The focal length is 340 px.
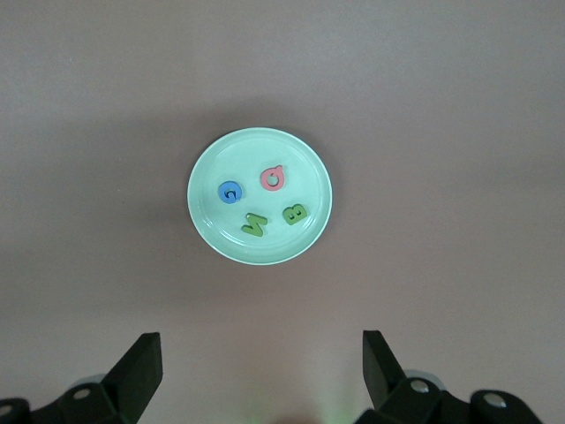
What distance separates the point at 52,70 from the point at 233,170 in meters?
0.258

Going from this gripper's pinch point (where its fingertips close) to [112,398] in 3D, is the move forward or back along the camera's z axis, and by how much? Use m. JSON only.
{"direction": "back", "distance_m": 0.053}

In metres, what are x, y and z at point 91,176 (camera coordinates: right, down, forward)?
(-0.271, -0.052, 0.476)

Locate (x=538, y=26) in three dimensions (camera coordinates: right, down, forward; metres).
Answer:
(0.318, -0.234, 0.426)

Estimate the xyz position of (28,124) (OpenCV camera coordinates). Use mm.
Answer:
(-340, -118, 450)

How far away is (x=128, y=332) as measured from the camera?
0.569m

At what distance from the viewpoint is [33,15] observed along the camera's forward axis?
1.337 ft

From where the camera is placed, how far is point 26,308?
0.548 metres

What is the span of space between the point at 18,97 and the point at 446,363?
78.2 cm

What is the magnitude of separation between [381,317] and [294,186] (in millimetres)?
274

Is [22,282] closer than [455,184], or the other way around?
[455,184]

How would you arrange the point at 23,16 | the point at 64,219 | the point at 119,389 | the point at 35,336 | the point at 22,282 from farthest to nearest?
the point at 35,336
the point at 22,282
the point at 64,219
the point at 23,16
the point at 119,389

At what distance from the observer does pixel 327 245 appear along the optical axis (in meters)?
0.523

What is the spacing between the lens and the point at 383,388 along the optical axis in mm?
116

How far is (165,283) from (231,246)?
0.130 meters

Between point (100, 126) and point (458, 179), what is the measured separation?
0.504 meters

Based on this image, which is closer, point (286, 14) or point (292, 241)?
point (286, 14)

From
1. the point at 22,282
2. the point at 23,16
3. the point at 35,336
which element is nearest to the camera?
the point at 23,16

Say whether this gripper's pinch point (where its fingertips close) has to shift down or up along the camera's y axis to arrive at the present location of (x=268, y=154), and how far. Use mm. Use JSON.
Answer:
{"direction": "up", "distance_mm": 141}

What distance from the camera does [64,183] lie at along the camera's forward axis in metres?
0.479

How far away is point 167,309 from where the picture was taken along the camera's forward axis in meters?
0.556

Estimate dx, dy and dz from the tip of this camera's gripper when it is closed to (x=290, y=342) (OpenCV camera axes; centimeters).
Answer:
(2.2, 16.1, 42.0)

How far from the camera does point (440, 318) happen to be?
1.891 ft

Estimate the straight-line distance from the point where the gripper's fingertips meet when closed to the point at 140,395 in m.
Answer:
0.057

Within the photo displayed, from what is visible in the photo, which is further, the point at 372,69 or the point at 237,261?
the point at 237,261

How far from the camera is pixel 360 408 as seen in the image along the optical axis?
2.110ft

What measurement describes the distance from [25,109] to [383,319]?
0.610 m
